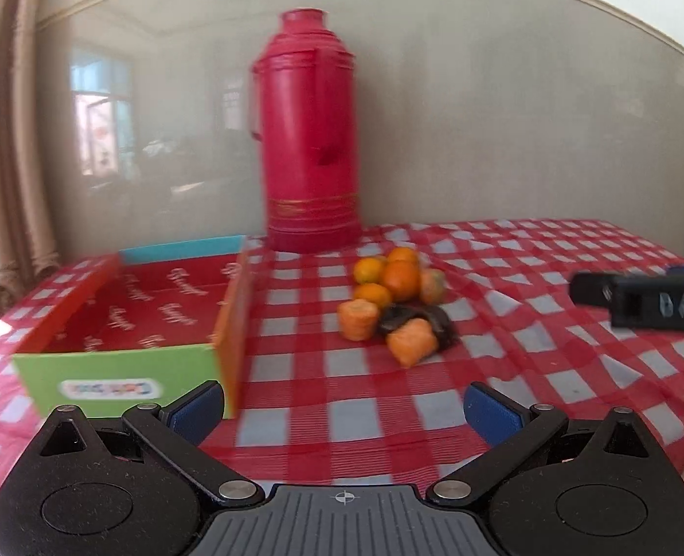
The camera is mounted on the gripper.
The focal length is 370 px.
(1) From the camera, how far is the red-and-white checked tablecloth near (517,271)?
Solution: 42 cm
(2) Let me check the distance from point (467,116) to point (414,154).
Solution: 13 cm
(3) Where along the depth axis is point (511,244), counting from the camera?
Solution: 52 cm
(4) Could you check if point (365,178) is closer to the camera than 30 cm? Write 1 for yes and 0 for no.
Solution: 0
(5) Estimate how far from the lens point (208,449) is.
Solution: 19 cm
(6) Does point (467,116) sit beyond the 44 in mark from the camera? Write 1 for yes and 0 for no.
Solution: 0
